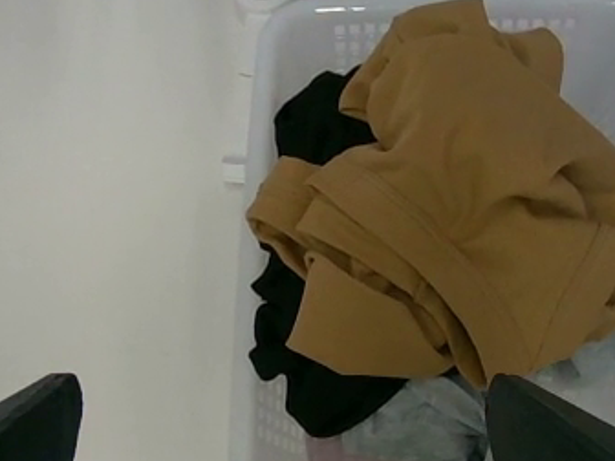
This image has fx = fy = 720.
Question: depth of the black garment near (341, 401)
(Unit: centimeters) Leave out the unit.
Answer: 38.7

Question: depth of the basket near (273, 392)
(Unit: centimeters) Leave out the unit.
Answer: 41.9

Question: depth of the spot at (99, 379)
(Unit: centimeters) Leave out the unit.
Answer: 51.1

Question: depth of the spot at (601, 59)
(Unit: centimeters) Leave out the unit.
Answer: 50.8

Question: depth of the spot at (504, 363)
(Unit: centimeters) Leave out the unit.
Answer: 35.8

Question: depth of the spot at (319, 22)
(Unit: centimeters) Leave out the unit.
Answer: 50.8

